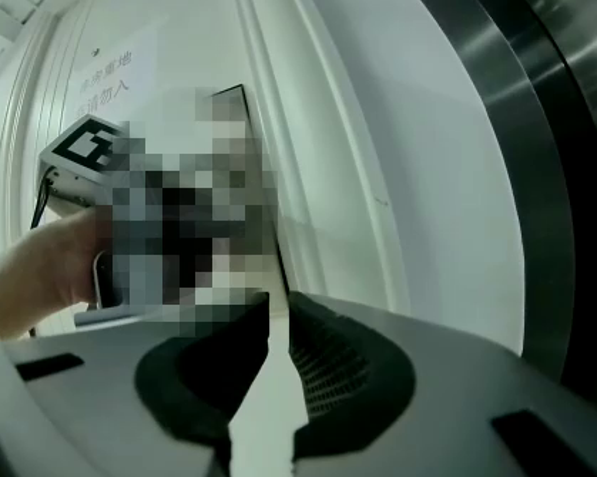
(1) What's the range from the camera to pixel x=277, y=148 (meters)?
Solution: Roughly 0.235 m.
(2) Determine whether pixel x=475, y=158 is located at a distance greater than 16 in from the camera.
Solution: No.
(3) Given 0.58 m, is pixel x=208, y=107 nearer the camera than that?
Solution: Yes.
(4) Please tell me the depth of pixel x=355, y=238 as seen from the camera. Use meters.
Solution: Roughly 0.220 m.
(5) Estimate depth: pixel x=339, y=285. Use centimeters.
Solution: Roughly 23.4 cm.
